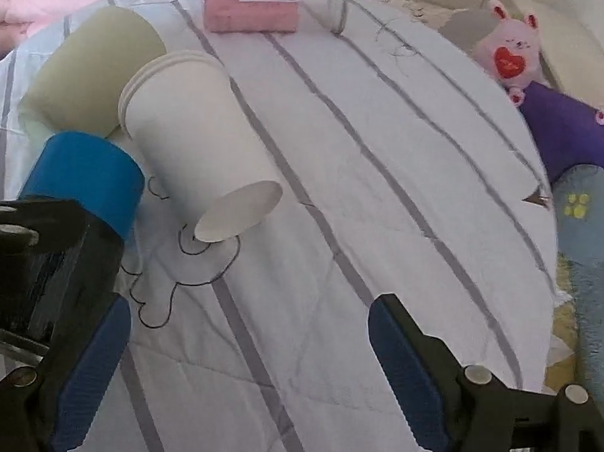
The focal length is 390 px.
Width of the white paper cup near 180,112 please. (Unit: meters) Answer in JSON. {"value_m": 0.056}
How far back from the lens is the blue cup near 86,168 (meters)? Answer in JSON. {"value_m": 0.174}
